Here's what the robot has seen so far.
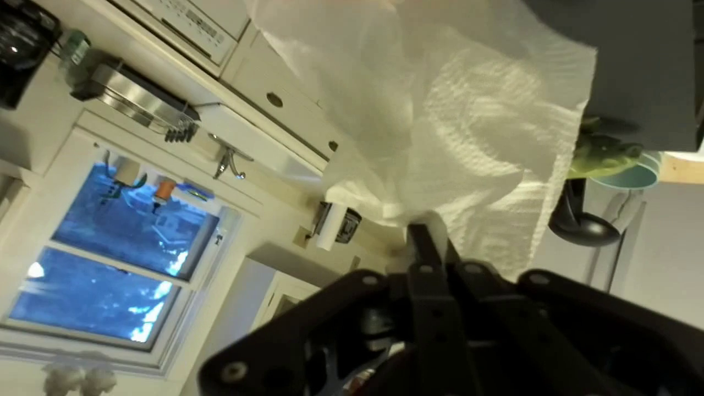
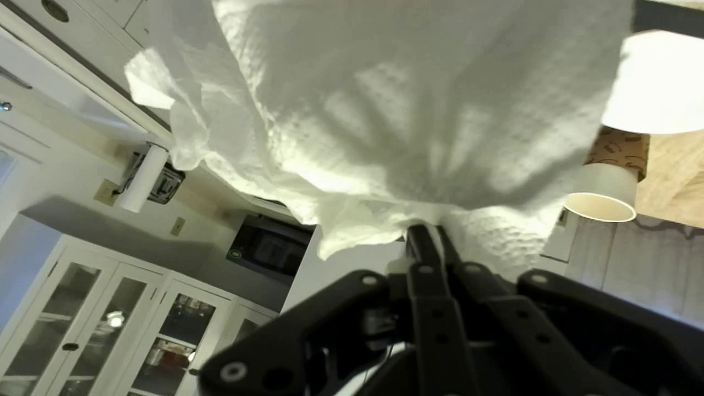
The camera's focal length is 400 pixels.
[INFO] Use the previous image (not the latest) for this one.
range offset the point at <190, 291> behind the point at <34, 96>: 0.7 metres.
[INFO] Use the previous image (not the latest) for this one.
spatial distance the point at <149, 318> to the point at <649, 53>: 2.6 metres.
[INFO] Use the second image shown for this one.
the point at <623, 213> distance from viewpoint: 0.7 metres.
